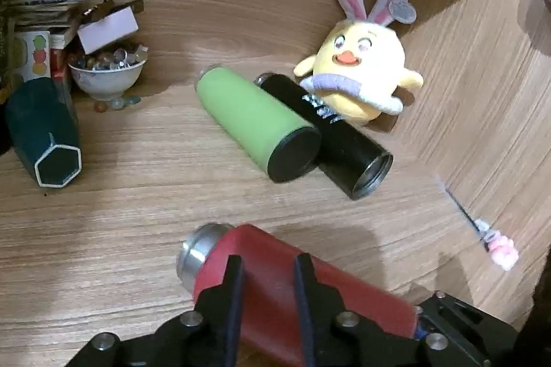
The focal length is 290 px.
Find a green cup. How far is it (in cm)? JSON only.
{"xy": [280, 141], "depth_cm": 25.7}
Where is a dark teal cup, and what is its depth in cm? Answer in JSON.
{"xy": [42, 122], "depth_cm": 17.5}
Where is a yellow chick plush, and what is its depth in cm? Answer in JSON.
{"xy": [359, 64], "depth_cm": 40.1}
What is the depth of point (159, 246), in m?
0.199
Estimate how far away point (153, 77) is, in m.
0.410
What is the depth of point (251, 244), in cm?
14.0
